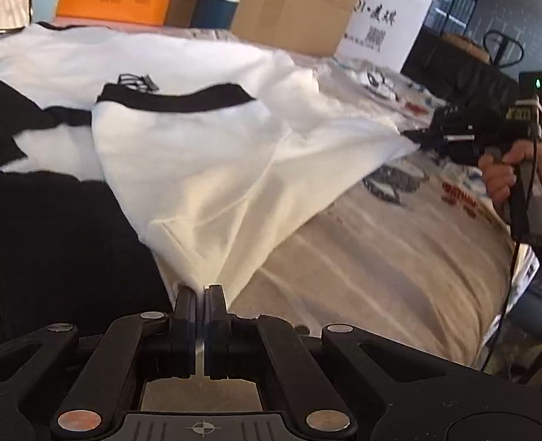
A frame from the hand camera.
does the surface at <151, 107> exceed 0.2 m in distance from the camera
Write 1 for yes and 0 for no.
1
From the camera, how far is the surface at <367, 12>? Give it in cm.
90.6 cm
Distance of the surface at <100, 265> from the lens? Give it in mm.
162 mm
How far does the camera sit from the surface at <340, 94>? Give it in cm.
58.0 cm
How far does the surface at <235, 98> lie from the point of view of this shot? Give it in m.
0.315 m
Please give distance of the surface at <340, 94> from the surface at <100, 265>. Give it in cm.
49.2 cm
